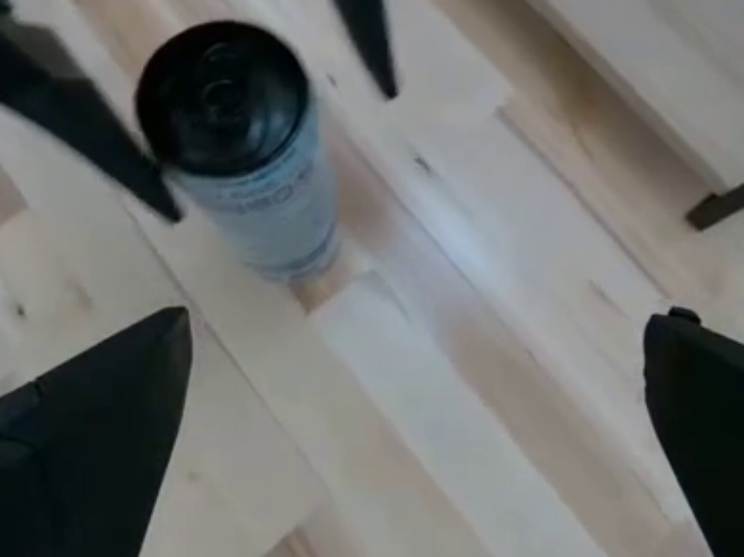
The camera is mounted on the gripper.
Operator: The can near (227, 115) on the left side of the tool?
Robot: yep
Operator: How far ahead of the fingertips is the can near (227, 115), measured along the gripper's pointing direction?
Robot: 3.7 in
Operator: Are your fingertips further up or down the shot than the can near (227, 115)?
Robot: down
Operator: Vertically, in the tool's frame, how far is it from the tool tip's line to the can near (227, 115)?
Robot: up: 0.9 in
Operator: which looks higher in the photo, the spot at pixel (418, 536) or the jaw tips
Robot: the jaw tips
